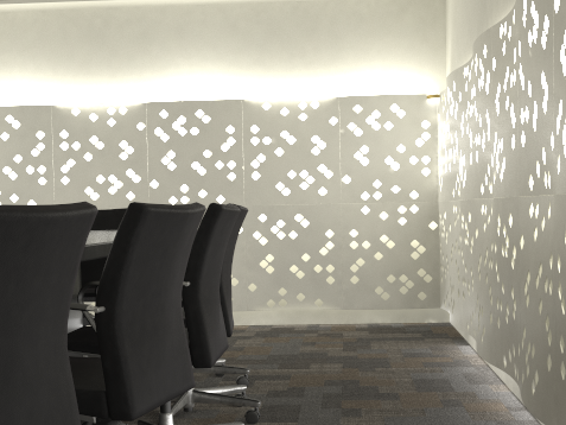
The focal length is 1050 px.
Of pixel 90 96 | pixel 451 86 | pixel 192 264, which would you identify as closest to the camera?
pixel 192 264

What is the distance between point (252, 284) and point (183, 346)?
13.7 ft

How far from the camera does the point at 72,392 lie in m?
1.82

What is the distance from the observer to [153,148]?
6537 millimetres

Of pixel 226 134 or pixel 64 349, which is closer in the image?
pixel 64 349

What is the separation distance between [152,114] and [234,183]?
66cm

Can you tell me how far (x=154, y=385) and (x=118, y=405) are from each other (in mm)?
140

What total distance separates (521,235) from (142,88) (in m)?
3.75

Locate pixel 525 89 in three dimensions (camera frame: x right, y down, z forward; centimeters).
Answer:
(76, -38, 332)

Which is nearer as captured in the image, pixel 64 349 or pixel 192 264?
pixel 64 349

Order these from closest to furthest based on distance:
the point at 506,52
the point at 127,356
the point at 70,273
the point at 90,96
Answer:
the point at 70,273 < the point at 127,356 < the point at 506,52 < the point at 90,96

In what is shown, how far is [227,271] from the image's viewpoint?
11.8 ft

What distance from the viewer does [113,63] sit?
6694 millimetres

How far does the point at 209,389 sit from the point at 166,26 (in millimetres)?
3442

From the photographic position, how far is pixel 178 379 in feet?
7.89

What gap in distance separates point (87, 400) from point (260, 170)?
4.40 m

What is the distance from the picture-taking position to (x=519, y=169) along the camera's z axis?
3451 mm

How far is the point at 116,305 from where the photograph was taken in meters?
2.13

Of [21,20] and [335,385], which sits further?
[21,20]

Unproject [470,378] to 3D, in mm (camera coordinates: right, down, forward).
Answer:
(794, 702, 4437)

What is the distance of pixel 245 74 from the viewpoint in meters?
6.64

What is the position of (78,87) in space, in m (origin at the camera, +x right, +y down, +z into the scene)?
(-1.29, -0.79, 6.71)

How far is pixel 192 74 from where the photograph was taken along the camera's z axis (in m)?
6.66
